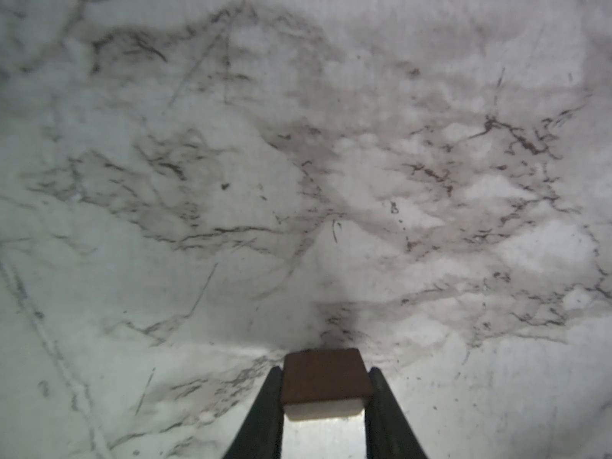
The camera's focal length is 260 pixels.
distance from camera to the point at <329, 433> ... 113 mm
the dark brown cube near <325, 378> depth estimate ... 82 mm
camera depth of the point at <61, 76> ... 96 mm
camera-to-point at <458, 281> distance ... 105 mm
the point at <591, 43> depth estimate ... 95 mm
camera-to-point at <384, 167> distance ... 100 mm
